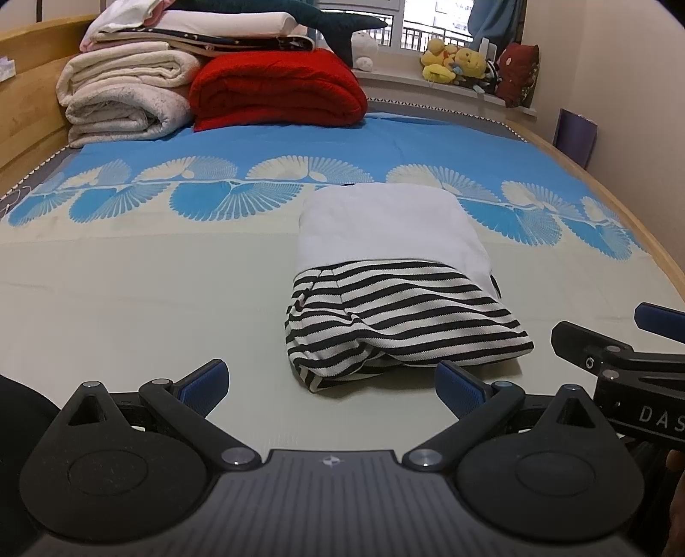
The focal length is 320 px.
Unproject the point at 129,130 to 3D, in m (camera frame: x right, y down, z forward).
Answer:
(-0.707, -0.531, 0.813)

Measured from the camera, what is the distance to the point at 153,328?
0.34 metres

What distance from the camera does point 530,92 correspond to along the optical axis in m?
1.15

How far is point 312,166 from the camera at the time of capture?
2.266 feet

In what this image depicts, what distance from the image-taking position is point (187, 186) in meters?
0.60

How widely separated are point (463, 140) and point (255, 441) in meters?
1.08

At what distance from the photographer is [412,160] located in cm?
76.4

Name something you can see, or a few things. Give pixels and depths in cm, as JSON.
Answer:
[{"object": "bed", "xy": [150, 300], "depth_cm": 37.1}, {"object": "folded striped garment", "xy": [397, 309], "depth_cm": 29.2}]

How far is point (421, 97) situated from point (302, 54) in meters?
0.68

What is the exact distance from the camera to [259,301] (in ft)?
1.24

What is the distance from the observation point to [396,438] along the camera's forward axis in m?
0.26

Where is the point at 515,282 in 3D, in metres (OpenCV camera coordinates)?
(0.275, -0.007, 0.431)

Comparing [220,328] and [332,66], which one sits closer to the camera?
[220,328]

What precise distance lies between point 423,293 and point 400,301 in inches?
0.97

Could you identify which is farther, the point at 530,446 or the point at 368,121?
the point at 368,121

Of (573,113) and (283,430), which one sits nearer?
(283,430)

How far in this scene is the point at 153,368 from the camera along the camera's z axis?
302 mm

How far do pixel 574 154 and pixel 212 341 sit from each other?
1.61m
